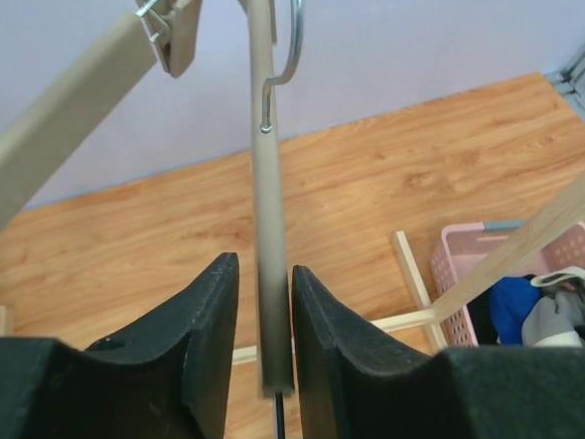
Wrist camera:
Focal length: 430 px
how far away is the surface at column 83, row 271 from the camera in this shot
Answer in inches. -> around 24.8 inches
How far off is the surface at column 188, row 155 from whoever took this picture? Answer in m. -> around 0.710 meters
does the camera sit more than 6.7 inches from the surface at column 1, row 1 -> yes
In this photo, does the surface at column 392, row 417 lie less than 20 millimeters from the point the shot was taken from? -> no
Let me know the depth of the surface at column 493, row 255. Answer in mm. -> around 440 millimeters
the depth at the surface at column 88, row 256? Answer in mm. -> around 642 millimeters
